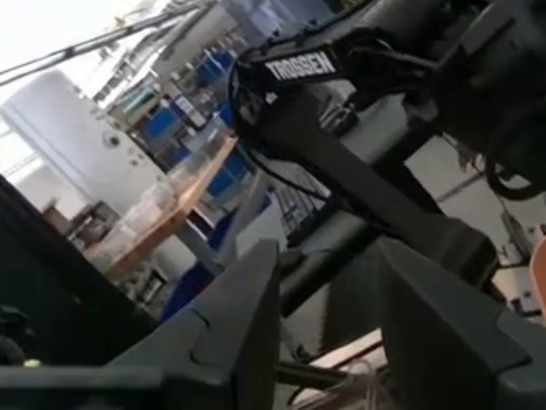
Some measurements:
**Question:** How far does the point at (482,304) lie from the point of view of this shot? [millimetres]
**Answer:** 76 millimetres

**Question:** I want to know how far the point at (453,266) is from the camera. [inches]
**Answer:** 21.6 inches

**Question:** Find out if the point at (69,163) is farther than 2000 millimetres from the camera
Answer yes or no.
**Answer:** yes

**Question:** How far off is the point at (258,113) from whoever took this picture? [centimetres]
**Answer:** 55.7 centimetres

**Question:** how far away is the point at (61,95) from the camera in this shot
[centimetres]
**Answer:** 367.9 centimetres

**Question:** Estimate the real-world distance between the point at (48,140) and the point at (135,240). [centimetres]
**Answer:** 158.4 centimetres

